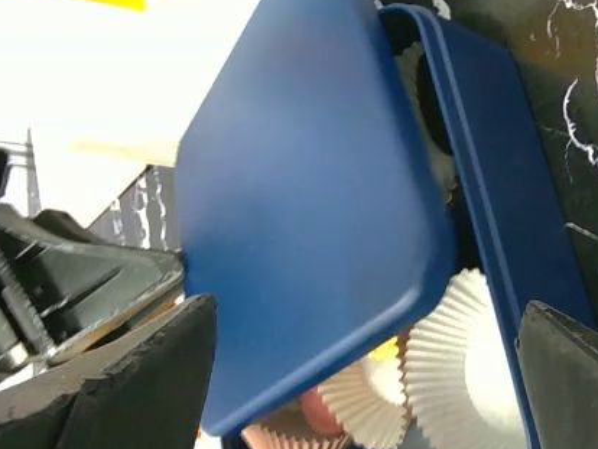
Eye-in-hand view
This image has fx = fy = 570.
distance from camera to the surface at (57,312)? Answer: approximately 32.0 cm
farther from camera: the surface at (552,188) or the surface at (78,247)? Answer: the surface at (78,247)
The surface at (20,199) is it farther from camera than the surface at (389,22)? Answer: yep
